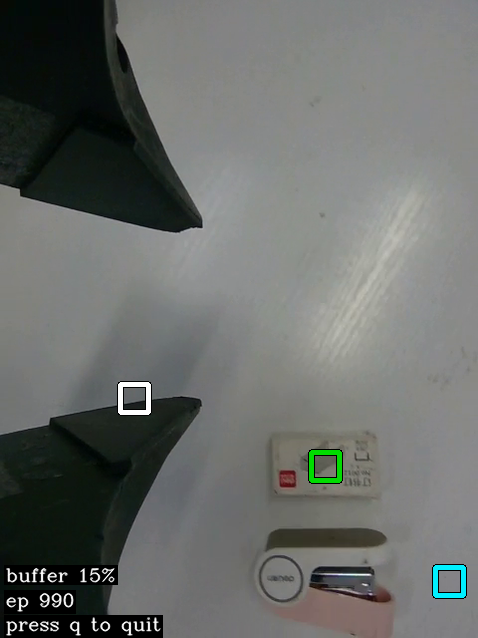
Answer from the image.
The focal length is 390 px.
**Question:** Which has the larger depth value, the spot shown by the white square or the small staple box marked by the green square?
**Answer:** the spot shown by the white square

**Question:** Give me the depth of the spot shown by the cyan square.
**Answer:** 193 millimeters

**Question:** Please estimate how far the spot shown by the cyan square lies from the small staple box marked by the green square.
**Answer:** 84 millimeters

